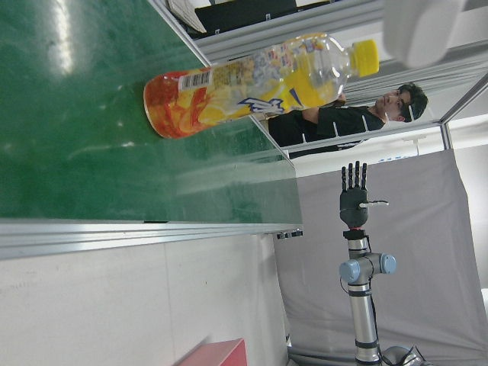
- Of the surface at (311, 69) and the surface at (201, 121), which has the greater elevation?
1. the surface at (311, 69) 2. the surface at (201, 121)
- 1. the surface at (311, 69)
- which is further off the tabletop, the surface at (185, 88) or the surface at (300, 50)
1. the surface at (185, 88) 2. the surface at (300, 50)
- 2. the surface at (300, 50)
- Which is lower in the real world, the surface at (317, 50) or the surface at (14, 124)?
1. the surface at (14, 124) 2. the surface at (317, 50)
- 1. the surface at (14, 124)
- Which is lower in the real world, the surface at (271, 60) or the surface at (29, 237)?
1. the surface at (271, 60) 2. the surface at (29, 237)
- 2. the surface at (29, 237)
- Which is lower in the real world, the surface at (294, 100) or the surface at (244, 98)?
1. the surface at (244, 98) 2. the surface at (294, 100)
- 1. the surface at (244, 98)
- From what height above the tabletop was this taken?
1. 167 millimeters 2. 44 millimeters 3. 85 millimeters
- 1. 167 millimeters
